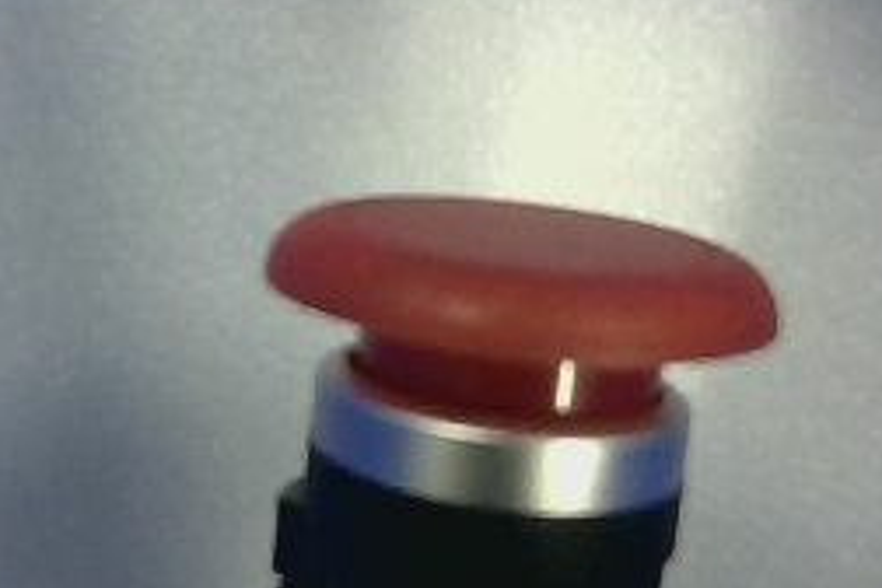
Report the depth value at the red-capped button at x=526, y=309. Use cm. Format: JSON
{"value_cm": 12.2}
